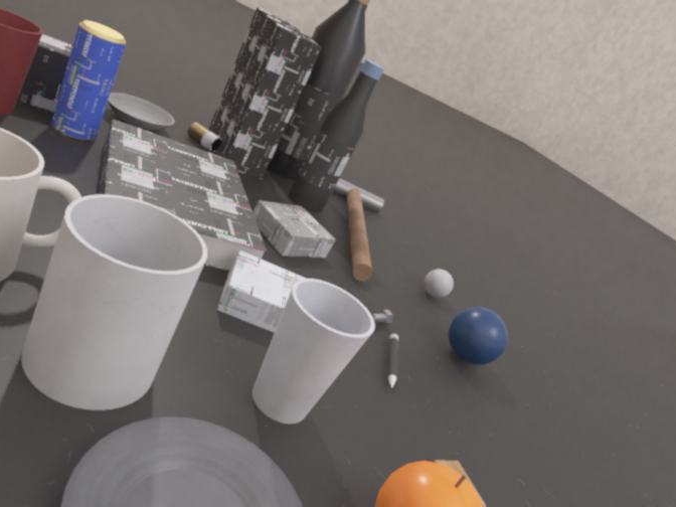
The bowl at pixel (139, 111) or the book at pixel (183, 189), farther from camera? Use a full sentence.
From the camera's viewpoint, the farther of the bowl at pixel (139, 111) and the book at pixel (183, 189) is the bowl.
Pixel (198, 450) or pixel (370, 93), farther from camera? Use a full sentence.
From the camera's viewpoint, the farther of pixel (198, 450) and pixel (370, 93) is pixel (370, 93).
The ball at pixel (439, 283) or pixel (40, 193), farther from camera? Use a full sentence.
From the camera's viewpoint, the farther of the ball at pixel (439, 283) and pixel (40, 193) is the ball at pixel (439, 283).
